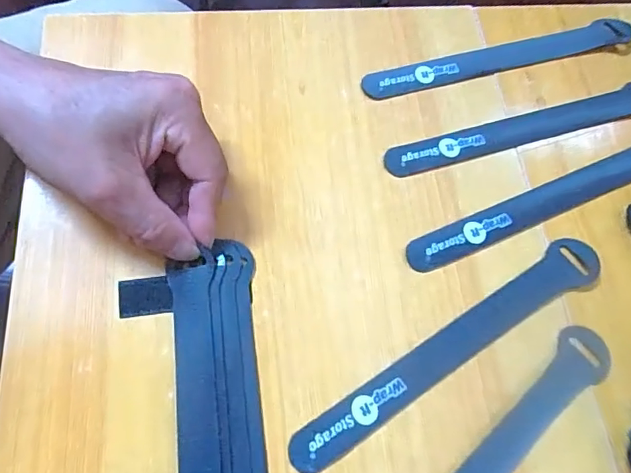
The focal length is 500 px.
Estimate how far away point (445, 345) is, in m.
0.26
